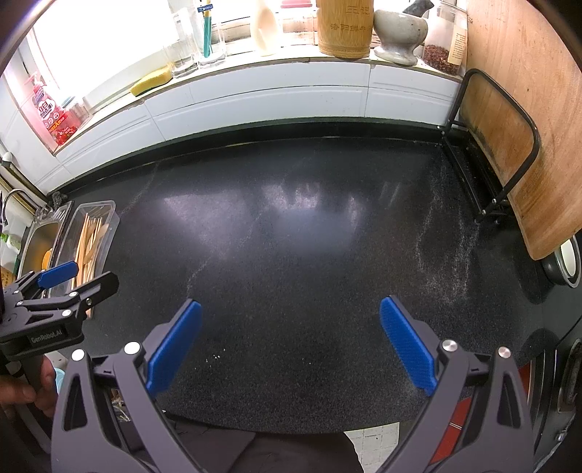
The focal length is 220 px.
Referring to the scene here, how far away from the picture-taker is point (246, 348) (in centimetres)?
27.0

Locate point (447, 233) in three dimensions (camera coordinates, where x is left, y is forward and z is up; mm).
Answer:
(-266, 315, 9)

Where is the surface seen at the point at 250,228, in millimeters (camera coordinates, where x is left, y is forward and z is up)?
(66, 349, 17)

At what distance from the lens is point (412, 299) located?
0.912 ft

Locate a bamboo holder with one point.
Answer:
(344, 27)

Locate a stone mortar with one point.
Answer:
[398,31]

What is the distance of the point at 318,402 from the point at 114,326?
14.48 inches

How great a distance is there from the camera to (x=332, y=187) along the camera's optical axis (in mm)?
371

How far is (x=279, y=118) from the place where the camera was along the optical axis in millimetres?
406

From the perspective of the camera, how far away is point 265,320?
0.285m

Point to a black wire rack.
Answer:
[487, 189]

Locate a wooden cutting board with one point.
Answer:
(554, 145)

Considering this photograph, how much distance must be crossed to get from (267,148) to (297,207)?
0.529 ft

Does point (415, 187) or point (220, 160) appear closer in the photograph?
point (415, 187)

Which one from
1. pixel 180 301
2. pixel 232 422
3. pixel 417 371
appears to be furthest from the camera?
pixel 180 301

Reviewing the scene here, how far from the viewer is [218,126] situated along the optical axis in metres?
0.415

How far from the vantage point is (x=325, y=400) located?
231 mm

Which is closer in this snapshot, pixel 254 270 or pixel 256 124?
pixel 254 270

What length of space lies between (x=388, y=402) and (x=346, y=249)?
0.760 ft

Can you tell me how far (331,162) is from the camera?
398 mm

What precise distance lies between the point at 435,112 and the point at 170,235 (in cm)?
59.4
